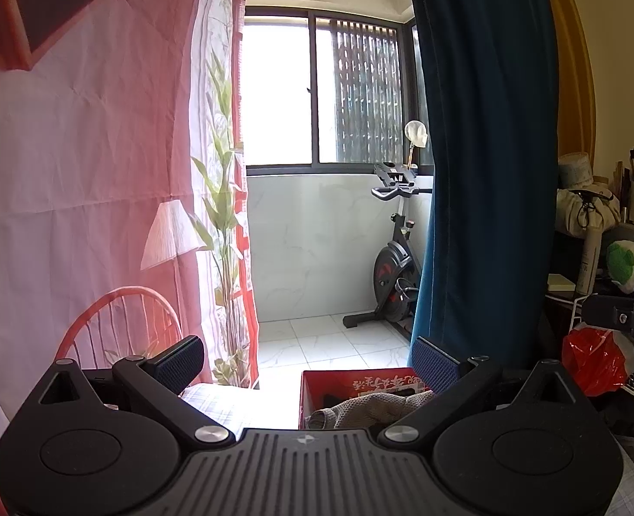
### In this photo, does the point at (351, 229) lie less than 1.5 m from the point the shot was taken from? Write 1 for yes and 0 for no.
0

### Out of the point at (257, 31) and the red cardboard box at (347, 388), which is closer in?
red cardboard box at (347, 388)

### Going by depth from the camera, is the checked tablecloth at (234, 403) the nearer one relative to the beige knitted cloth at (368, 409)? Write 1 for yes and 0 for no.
0

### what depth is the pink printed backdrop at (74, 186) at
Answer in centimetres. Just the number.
35

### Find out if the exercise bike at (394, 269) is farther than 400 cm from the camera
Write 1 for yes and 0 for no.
0

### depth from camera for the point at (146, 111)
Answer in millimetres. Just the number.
498

